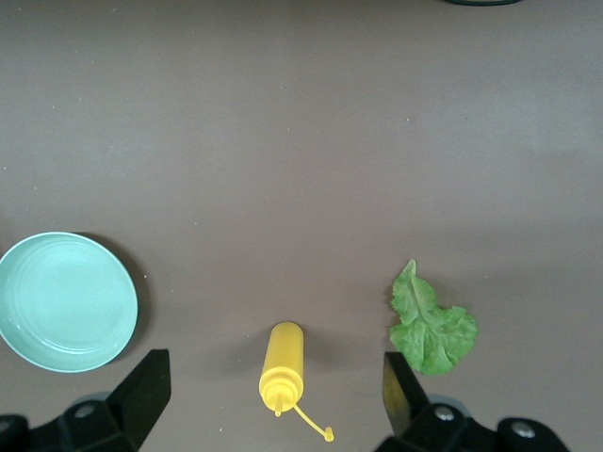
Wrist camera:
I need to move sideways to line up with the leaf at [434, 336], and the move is 199mm to the right.
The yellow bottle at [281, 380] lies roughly 234mm from the fingertips.
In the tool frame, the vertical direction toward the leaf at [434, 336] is down.
